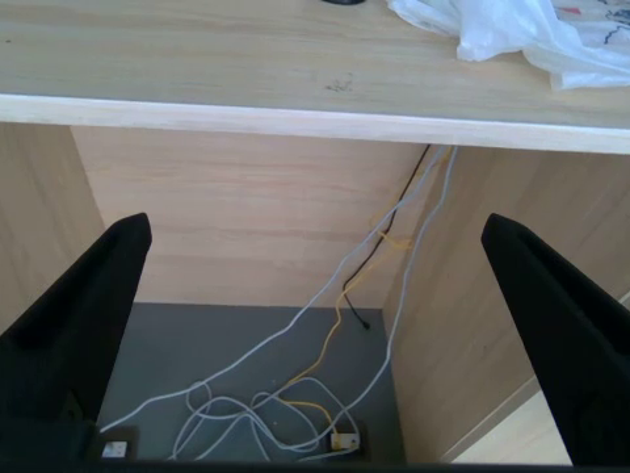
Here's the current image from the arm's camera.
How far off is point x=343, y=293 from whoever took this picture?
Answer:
120.3 centimetres.
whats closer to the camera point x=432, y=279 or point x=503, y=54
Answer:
Point x=503, y=54.
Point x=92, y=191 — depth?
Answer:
89.7 centimetres.
